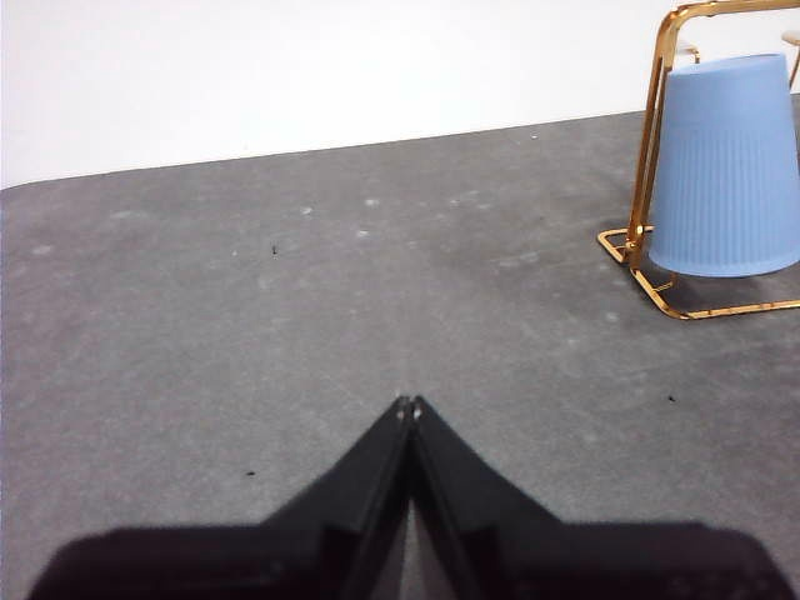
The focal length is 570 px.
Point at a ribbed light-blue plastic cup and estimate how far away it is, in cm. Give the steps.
Pixel: (726, 194)
Edges: (724, 60), (724, 276)
Size in the image = 276 - 60 = 216 px
Physical size: about 11.3 cm
Distance from the camera = focal length * physical size / size in the image = 570 * 11.3 / 216 = 29.8 cm
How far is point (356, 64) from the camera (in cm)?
67.8
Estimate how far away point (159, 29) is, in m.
0.63
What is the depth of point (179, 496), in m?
0.27
